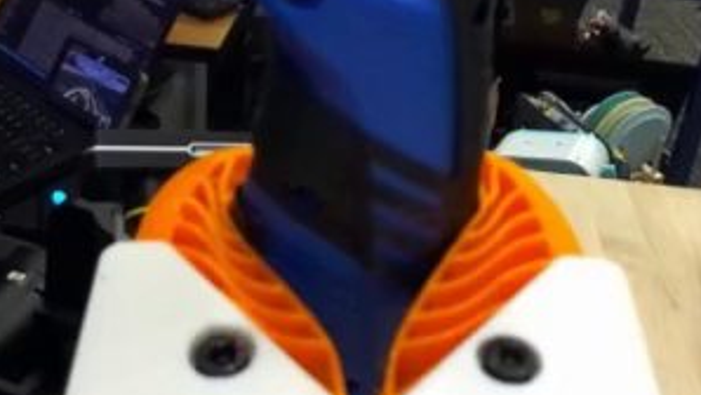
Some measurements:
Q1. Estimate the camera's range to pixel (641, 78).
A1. around 2283 mm

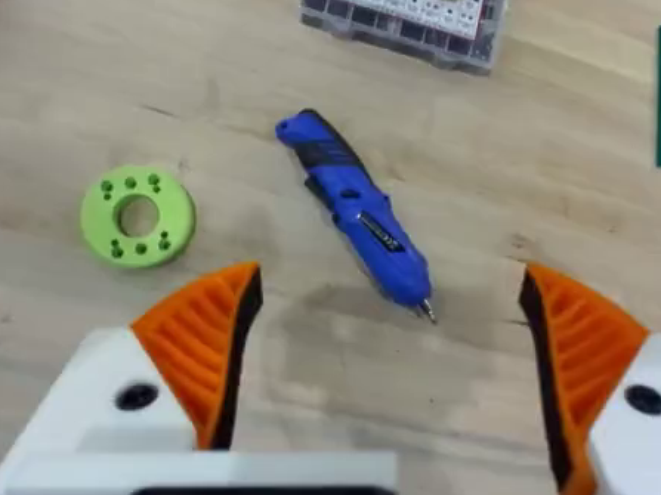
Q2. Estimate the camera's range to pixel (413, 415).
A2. around 494 mm

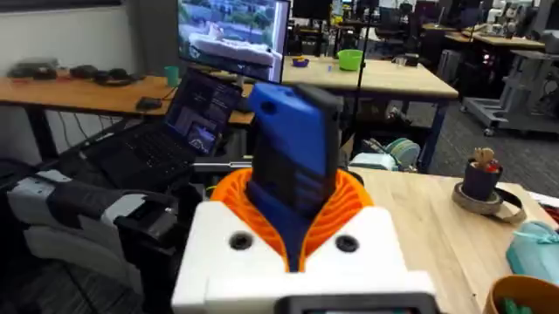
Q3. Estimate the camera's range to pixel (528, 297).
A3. around 437 mm

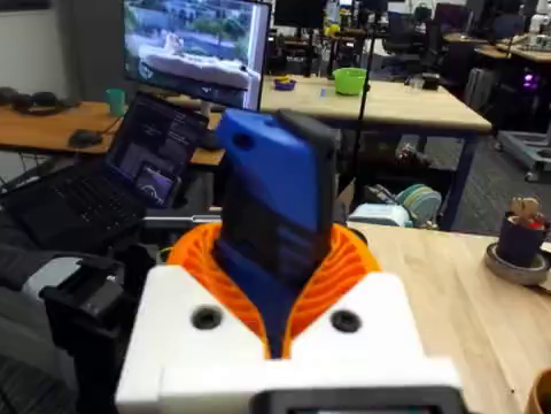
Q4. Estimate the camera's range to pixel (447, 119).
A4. around 2153 mm

